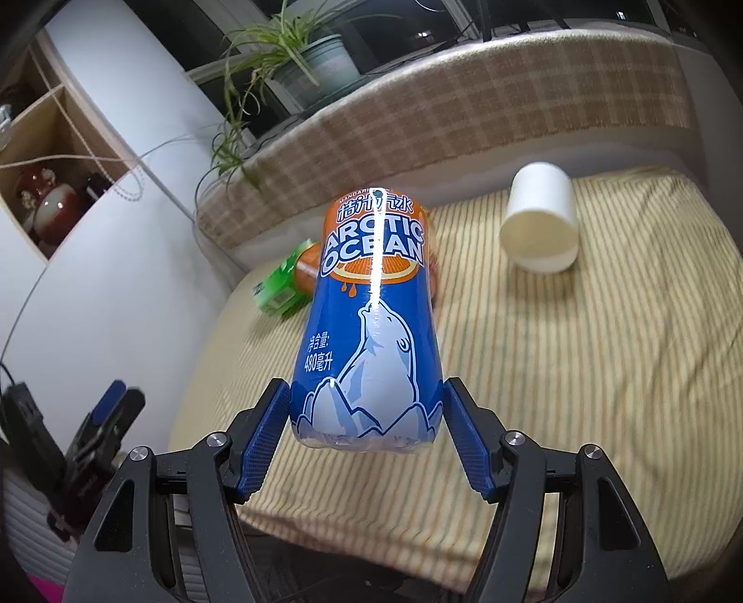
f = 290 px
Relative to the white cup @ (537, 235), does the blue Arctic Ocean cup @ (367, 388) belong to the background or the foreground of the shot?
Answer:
the foreground
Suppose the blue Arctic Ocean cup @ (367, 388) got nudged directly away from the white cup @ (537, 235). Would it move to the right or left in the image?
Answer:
left
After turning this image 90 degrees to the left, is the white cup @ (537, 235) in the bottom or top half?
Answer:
top
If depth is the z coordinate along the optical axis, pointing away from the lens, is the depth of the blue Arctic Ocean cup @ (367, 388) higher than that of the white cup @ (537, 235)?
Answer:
no
